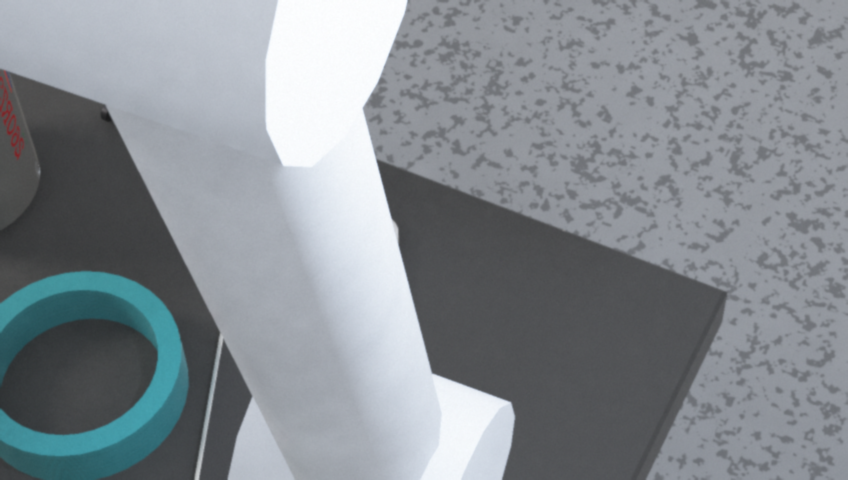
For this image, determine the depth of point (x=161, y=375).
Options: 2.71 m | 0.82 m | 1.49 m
0.82 m

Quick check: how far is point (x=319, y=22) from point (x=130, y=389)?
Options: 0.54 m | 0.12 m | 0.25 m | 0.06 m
0.54 m

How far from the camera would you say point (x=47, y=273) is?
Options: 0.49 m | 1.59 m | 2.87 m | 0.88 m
0.88 m

